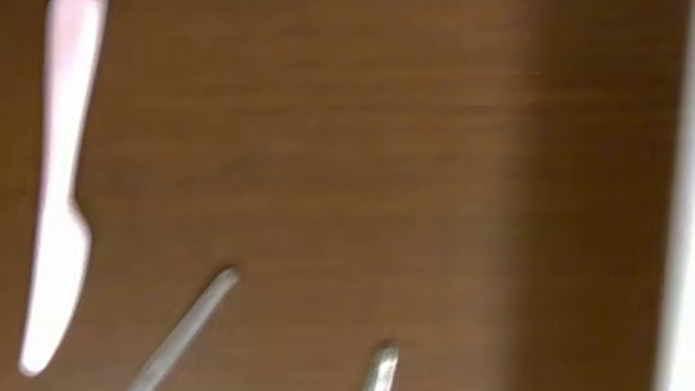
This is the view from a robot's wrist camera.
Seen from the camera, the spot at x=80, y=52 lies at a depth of 25.2 centimeters.
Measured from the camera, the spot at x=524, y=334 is 25.2 centimeters away.
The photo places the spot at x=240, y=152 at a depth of 25.2 centimeters.
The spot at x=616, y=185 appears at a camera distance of 24.7 centimeters.
